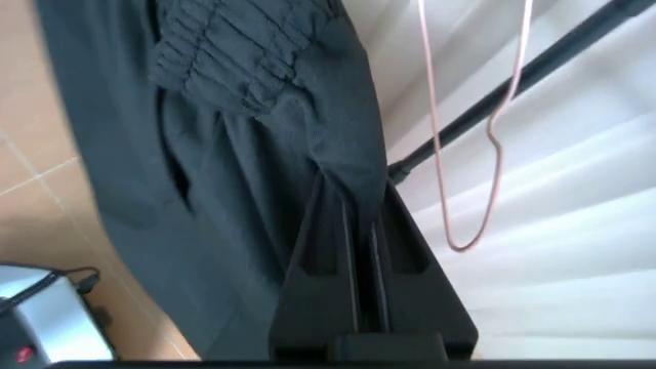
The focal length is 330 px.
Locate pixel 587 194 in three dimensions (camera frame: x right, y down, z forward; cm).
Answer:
(58.7, 2.0, 72.8)

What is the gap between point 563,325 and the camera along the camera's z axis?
1.026 meters

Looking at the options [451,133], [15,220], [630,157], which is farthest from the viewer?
[15,220]

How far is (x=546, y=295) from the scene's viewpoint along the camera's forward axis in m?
1.001

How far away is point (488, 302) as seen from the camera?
1.235m

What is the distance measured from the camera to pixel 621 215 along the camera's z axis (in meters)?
0.702

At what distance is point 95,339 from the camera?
73.5 centimetres

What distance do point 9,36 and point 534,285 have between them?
1.992m

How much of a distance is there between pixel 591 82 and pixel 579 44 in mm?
445

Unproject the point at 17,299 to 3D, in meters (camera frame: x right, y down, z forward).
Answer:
(-0.682, 0.252, 0.705)

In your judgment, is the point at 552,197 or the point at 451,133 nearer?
the point at 451,133

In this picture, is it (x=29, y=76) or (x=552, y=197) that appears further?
(x=29, y=76)

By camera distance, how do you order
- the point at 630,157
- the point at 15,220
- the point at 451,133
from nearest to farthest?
1. the point at 451,133
2. the point at 630,157
3. the point at 15,220

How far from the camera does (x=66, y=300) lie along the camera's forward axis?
2.429 ft

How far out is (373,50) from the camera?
3.062ft

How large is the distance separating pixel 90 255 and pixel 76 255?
38mm

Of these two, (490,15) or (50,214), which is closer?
(490,15)

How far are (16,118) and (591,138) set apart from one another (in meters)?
1.631

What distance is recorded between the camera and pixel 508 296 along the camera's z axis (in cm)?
113.0

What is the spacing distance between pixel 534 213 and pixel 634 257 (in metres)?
0.217

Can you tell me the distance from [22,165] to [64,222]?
232 millimetres

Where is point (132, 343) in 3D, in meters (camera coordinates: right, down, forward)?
(-0.583, 0.474, 0.963)

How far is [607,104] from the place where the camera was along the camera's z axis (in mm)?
607
